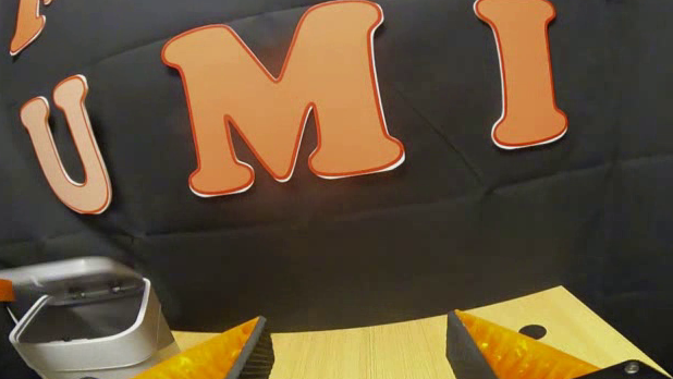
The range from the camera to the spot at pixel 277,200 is 23 inches.
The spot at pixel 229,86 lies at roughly 20 inches from the camera.
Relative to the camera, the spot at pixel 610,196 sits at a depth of 22 inches.
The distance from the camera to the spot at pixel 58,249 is 22 inches.
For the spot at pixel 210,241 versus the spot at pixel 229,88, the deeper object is the spot at pixel 210,241.
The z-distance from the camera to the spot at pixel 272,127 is 21 inches.
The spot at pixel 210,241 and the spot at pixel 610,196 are 31 inches apart.
